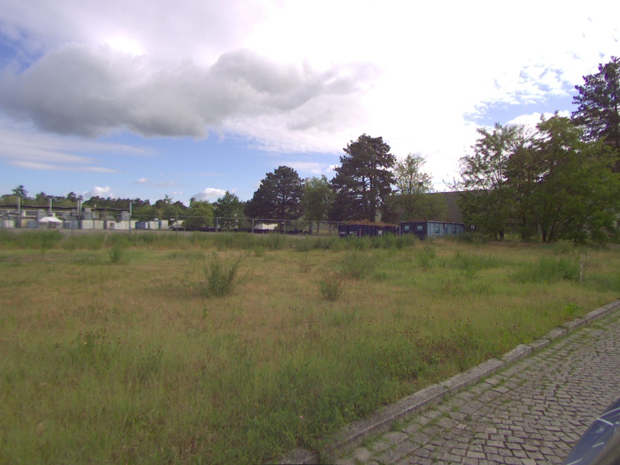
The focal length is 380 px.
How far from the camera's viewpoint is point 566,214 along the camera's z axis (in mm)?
32924

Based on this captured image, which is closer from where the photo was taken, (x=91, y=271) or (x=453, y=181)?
(x=91, y=271)

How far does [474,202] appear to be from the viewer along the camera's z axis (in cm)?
3572

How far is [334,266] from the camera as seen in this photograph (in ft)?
44.0

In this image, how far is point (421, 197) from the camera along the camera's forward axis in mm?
68939

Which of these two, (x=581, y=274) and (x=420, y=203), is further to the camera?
(x=420, y=203)

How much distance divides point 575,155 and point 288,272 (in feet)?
93.2

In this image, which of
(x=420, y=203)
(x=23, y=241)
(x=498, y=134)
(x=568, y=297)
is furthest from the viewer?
(x=420, y=203)

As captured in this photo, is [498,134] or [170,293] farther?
[498,134]

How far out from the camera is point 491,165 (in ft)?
112

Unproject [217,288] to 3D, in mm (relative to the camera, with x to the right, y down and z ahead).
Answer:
(-1984, 1156, 8269)

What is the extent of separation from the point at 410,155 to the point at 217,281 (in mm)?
66195

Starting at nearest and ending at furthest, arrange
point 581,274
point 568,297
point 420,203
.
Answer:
point 568,297, point 581,274, point 420,203

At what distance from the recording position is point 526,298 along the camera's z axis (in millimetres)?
7921

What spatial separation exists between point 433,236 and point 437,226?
11.5 ft

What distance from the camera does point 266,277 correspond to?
10.5m

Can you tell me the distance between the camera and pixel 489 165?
1266 inches

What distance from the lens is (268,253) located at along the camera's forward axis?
18.0 m

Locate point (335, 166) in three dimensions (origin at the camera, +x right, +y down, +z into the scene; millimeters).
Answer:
(4720, -11968, 71771)

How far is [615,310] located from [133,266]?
1302 centimetres

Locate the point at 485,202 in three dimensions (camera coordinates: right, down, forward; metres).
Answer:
(14.01, -2.31, 31.15)

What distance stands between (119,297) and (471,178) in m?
35.3

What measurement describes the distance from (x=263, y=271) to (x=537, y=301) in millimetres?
6824
